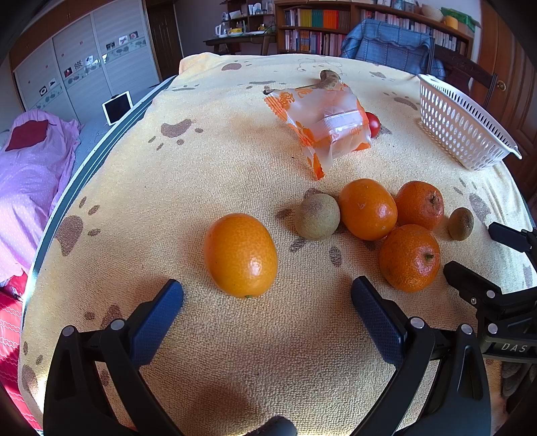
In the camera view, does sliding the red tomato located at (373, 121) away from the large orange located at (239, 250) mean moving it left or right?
right

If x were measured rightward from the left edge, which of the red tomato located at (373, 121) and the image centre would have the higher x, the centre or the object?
the object

